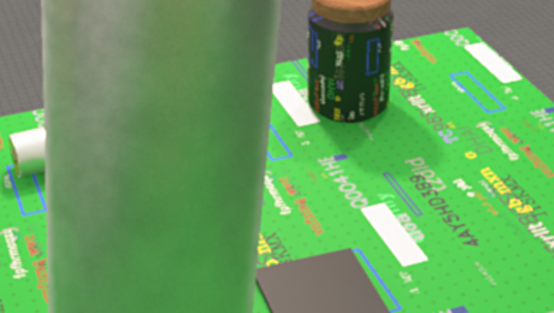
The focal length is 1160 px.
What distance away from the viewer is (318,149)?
3.007 ft

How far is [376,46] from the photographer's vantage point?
0.91 meters

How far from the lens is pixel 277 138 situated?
93.0cm

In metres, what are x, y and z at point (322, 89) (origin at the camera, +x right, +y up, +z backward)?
(0.037, 0.054, -0.934)

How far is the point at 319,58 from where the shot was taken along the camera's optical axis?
92.1 cm

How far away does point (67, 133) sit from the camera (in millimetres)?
334

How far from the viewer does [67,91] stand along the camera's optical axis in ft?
1.07

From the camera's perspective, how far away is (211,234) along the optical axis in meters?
0.35

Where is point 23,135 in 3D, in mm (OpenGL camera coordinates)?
(-190, 16, -875)

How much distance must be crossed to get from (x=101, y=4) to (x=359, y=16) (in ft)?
1.97

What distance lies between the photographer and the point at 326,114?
0.94 meters

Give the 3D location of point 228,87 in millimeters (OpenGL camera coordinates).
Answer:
(-13, 19, -322)

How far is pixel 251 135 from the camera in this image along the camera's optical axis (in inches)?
13.35
